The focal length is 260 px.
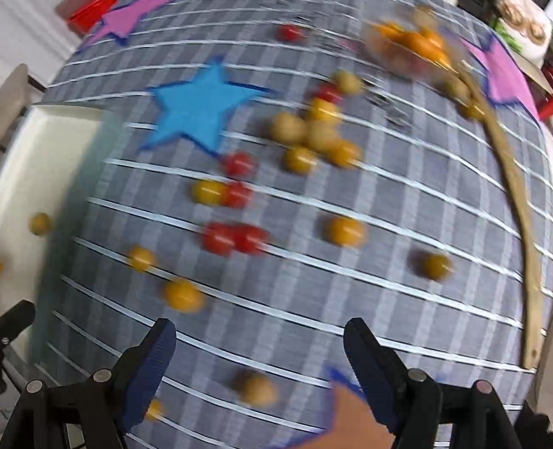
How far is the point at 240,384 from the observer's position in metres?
0.172

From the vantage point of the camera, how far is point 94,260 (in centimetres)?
20.2

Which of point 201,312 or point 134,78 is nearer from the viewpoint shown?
point 201,312

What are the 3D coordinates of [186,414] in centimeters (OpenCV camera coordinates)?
(-7.4, 15.9, 16.7)

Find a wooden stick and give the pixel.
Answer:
[520,219]

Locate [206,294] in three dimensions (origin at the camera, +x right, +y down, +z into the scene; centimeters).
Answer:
(-5.3, 5.3, 19.0)

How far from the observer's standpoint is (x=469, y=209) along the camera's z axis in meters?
0.189

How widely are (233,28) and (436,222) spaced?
1.003 feet

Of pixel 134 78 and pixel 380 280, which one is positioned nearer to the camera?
pixel 380 280

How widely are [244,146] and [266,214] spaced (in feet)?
0.205

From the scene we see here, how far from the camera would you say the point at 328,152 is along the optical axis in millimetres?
195

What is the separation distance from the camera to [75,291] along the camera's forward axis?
0.197 m

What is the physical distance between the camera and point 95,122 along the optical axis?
0.778 ft

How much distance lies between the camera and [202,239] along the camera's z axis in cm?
18.6

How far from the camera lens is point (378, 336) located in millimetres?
174

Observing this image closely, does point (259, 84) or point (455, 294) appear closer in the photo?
point (455, 294)

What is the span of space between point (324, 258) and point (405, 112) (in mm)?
161

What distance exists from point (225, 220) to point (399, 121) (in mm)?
180

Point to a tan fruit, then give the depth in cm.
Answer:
(257,389), 15.5 cm

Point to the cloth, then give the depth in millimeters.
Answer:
(236, 238), 182 millimeters
